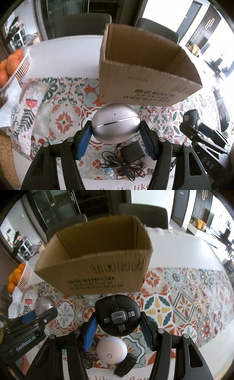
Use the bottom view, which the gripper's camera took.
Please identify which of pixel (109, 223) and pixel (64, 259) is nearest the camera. Pixel (109, 223)
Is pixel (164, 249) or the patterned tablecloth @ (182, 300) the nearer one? The patterned tablecloth @ (182, 300)
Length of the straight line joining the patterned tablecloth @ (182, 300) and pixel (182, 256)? 20.6 cm
